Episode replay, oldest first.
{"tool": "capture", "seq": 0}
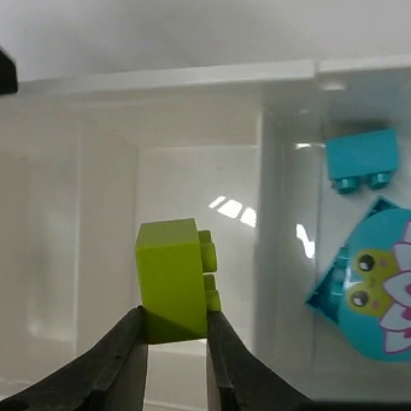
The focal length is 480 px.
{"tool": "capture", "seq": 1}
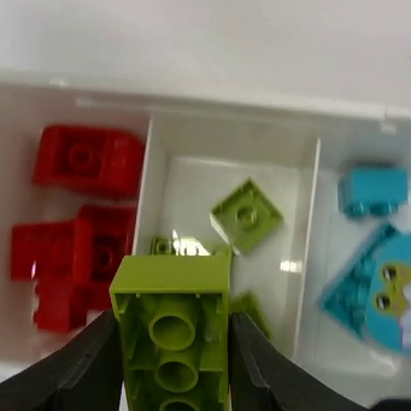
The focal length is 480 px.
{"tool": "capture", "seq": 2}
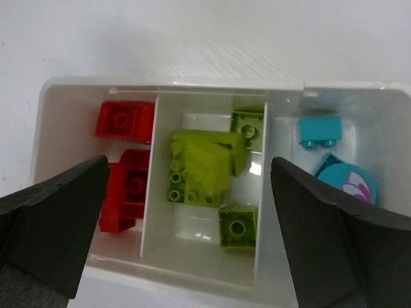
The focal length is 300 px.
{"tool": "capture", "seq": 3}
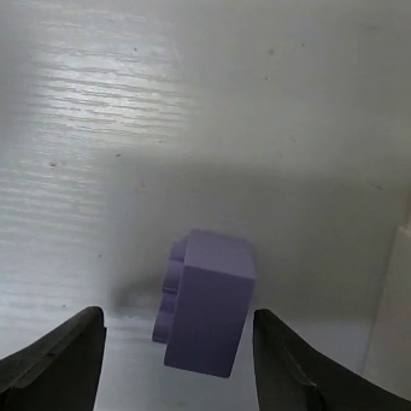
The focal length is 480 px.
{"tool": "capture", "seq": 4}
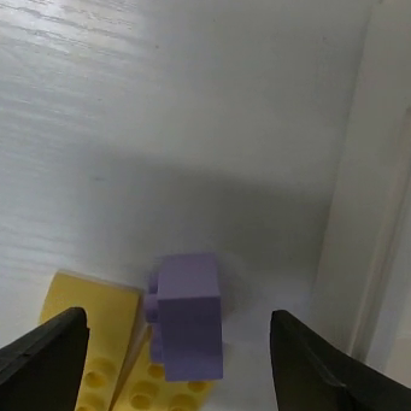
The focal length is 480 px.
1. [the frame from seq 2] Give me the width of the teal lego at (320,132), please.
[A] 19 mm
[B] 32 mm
B
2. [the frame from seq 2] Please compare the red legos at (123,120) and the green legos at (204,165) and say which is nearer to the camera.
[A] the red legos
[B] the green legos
B
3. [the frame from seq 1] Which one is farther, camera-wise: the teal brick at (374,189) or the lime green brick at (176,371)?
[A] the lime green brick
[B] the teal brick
B
